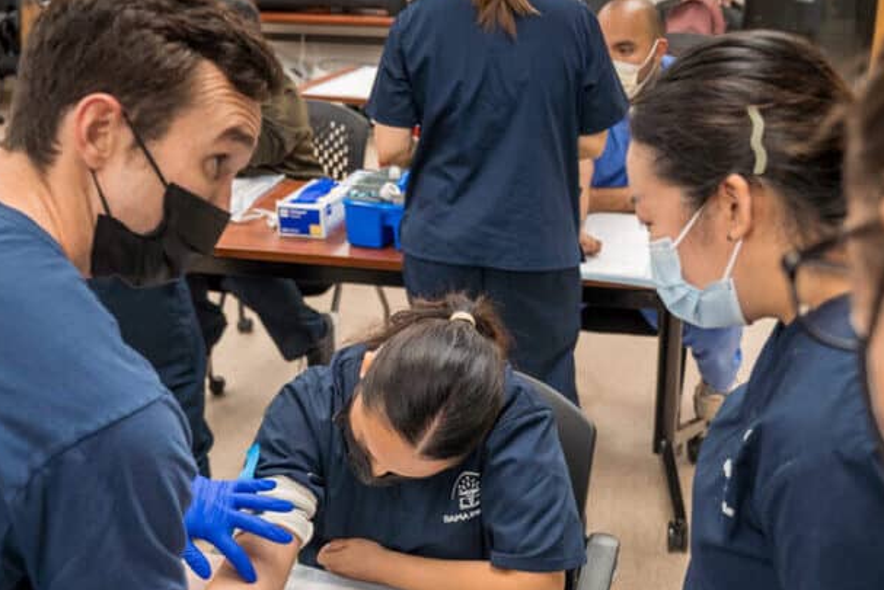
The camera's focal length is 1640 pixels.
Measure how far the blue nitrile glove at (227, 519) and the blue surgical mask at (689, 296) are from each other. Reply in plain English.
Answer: The real-world distance between the blue nitrile glove at (227, 519) and the blue surgical mask at (689, 296) is approximately 0.45 metres.
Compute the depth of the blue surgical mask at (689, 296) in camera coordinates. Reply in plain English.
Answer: The distance between the lens and the blue surgical mask at (689, 296) is 1.38 metres.
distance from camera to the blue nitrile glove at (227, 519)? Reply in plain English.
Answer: The picture puts the blue nitrile glove at (227, 519) at a depth of 1.47 metres.
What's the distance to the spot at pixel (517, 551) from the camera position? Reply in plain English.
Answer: The picture puts the spot at pixel (517, 551) at a depth of 1.54 metres.
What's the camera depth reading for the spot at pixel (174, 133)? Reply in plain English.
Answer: Seen from the camera, the spot at pixel (174, 133) lies at a depth of 1.17 metres.
